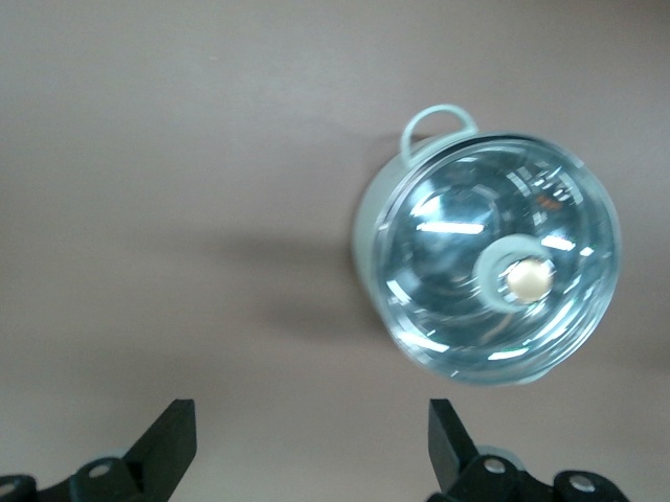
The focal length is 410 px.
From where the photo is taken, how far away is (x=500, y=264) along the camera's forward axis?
0.339 m

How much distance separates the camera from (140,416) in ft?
1.746

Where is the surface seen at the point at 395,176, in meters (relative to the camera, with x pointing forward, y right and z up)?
(0.399, 0.056, 0.078)

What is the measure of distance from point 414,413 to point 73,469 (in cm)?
46.6

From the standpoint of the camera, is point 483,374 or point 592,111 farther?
point 592,111

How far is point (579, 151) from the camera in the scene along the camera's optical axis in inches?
20.14

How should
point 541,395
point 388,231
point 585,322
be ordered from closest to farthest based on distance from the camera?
point 388,231
point 585,322
point 541,395

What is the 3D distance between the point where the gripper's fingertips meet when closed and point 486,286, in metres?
0.233

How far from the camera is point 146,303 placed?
0.501m

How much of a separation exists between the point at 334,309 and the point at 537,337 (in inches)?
9.36

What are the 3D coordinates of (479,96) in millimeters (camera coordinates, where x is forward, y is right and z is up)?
(485, 170, 191)

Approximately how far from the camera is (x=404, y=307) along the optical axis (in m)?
0.426

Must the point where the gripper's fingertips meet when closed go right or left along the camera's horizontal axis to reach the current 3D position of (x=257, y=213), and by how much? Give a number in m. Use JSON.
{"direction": "left", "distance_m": 0.088}

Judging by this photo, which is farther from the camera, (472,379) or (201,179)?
(201,179)

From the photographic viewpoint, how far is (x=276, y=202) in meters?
0.490

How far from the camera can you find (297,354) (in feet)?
1.754

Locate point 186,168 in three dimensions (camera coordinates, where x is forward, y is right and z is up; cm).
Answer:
(47.1, -17.6, 10.1)

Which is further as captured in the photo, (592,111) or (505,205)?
(592,111)

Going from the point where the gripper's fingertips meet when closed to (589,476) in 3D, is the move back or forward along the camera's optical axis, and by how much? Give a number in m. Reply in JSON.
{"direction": "back", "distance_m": 0.068}

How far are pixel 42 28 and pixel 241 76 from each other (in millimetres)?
209

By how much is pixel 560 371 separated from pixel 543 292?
0.319m

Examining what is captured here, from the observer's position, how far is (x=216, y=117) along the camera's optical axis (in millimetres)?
462

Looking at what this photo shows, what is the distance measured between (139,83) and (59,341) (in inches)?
12.97

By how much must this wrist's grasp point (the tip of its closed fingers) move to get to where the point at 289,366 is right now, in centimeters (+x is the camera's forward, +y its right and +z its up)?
(37.3, -5.4, -8.5)

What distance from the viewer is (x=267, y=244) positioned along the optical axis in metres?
0.499

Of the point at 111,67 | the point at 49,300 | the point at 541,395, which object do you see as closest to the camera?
the point at 111,67

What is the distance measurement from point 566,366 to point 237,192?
1.690ft
